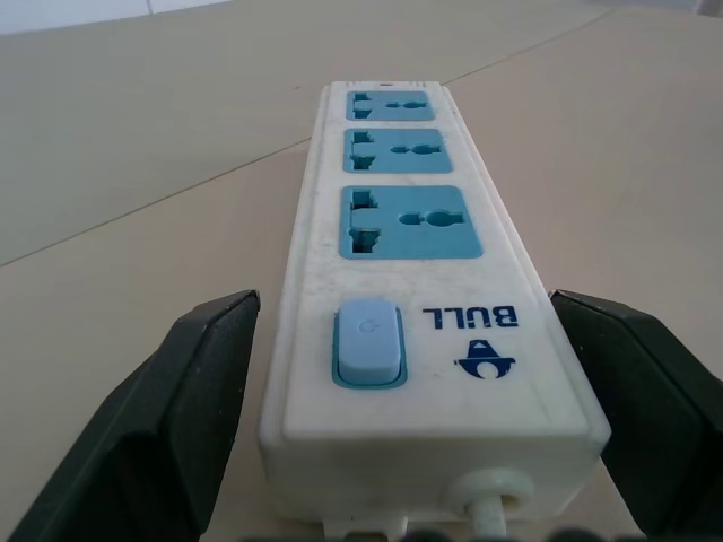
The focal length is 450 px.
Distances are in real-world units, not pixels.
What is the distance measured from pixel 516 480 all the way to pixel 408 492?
19 millimetres

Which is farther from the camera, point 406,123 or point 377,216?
point 406,123

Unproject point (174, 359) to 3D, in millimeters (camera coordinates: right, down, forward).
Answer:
(-29, 14, 69)

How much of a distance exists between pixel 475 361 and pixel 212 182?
164 mm

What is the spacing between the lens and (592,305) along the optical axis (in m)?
0.087

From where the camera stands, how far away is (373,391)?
74 mm

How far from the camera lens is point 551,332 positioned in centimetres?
8.3

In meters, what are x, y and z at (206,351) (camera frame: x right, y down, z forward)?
(-0.026, 0.013, 0.074)

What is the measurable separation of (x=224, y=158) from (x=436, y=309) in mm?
170

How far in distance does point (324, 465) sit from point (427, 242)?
0.055 m

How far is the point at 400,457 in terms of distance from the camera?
0.072 metres

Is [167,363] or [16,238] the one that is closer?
[167,363]

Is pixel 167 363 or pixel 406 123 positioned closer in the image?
pixel 167 363

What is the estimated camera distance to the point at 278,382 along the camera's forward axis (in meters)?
0.076

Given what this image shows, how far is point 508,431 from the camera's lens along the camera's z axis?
0.069m

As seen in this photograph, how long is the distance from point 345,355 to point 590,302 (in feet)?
0.166

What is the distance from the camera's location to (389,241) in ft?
0.349

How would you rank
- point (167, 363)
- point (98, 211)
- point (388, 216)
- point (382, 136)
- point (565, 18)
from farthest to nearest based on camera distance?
1. point (565, 18)
2. point (98, 211)
3. point (382, 136)
4. point (388, 216)
5. point (167, 363)

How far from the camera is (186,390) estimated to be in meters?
0.066

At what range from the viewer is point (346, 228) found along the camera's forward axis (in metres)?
0.111

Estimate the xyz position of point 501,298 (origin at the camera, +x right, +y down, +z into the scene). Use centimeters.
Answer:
(2.8, 0.5, 9.0)

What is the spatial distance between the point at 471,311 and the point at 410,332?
0.53 inches

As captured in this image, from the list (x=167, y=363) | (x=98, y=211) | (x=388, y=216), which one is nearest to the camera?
(x=167, y=363)
